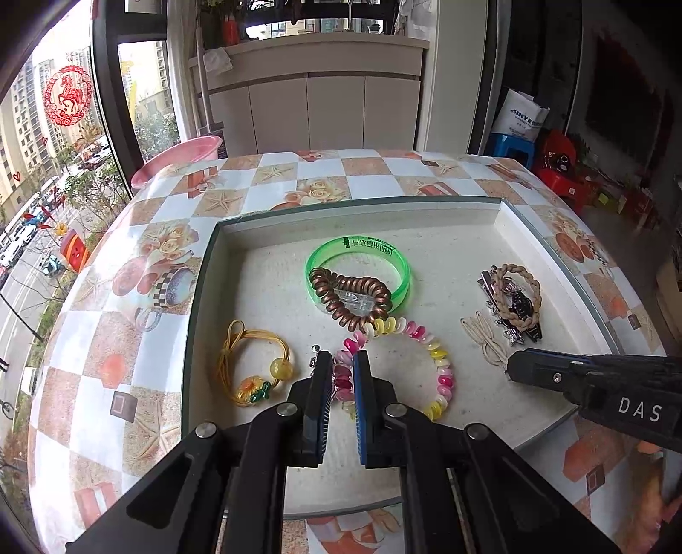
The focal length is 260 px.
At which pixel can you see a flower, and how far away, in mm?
(248, 388), 139 mm

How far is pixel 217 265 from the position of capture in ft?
0.616

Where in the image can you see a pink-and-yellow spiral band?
[441, 367]

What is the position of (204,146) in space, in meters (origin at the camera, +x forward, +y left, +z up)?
(0.852, 0.574, 0.598)

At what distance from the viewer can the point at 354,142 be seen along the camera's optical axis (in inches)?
50.36

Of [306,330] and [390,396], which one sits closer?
[390,396]

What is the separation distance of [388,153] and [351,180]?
0.404ft

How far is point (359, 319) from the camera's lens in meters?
0.157

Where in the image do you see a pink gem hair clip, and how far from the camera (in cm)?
(342, 380), 12.8 cm

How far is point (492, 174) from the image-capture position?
1.151 ft

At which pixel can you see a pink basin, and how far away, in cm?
(179,158), 86.5 cm

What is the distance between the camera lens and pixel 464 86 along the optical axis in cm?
89.8

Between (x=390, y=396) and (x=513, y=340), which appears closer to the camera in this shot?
(x=390, y=396)

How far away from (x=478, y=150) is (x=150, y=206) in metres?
1.525

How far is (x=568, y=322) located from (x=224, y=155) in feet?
4.651

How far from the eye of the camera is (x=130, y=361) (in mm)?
147

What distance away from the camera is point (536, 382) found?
115 mm

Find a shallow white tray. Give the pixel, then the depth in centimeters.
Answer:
[362,213], 22.6 centimeters

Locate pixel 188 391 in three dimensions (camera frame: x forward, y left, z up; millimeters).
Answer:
(113, 81, -52)

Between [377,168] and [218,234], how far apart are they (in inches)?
9.55

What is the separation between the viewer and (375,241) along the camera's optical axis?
8.33 inches

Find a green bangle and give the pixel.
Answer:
(399,260)

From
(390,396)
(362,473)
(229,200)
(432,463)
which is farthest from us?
(229,200)
